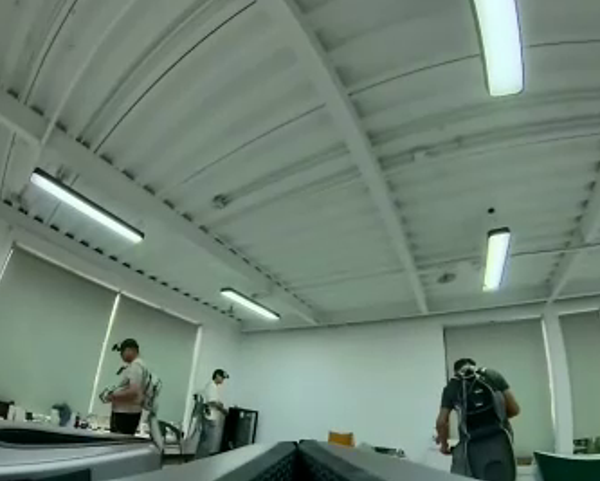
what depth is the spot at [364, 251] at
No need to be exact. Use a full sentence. Measured from the camera, the spot at [364, 251] is 309 centimetres away.
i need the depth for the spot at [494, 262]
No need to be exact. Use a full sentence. Measured from the camera, the spot at [494, 262] is 234 centimetres away.
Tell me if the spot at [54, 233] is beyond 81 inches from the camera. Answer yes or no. Yes
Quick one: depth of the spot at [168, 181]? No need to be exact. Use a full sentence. In this image, the depth of the spot at [168, 181] is roughly 239 centimetres.
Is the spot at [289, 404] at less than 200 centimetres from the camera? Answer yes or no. No
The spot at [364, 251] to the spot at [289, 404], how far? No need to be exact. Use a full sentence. The spot at [364, 251] and the spot at [289, 404] sit about 319 centimetres from each other.
